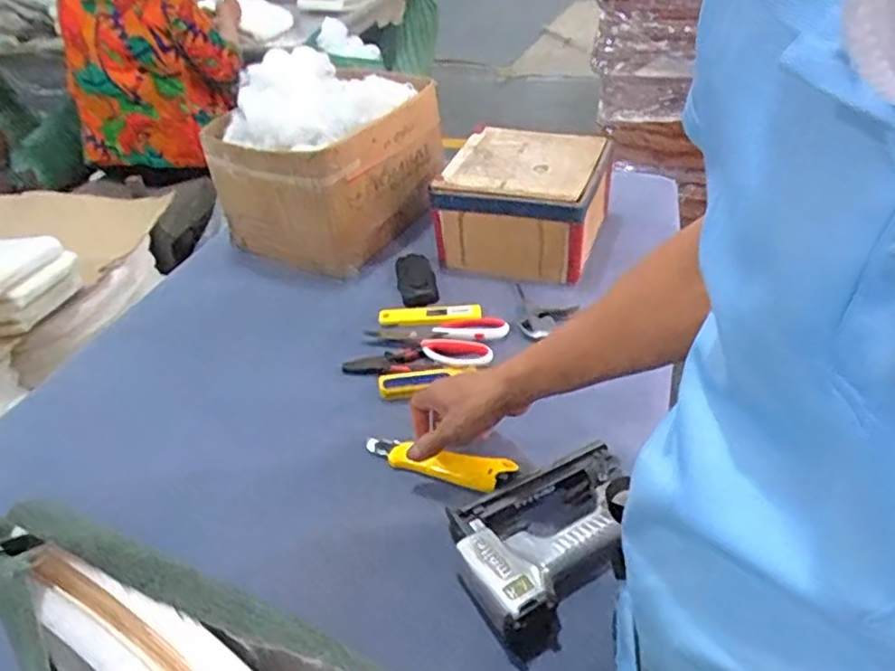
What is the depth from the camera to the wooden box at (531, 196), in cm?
97.1
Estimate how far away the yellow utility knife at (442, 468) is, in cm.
67.5
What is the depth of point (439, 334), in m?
0.825
